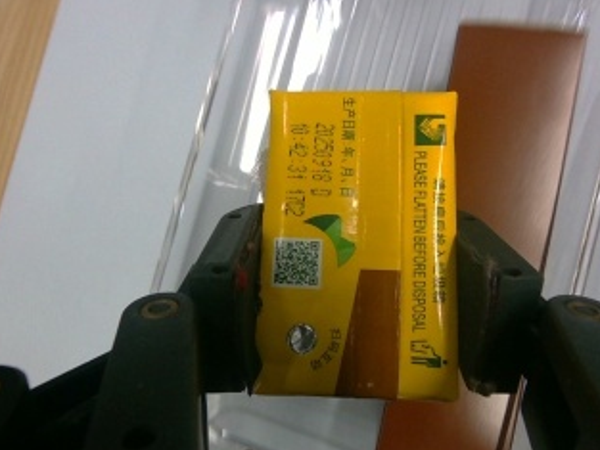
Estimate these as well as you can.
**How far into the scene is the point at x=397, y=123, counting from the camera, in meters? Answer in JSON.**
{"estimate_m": 0.093}

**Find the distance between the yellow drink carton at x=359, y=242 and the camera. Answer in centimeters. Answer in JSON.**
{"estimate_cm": 9.1}

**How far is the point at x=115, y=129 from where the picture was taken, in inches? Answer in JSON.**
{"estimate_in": 11.0}

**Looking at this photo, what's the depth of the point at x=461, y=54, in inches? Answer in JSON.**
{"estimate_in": 6.7}

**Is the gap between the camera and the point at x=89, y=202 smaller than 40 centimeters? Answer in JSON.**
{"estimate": true}

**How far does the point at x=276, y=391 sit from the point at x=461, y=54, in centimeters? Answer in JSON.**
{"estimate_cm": 15.1}

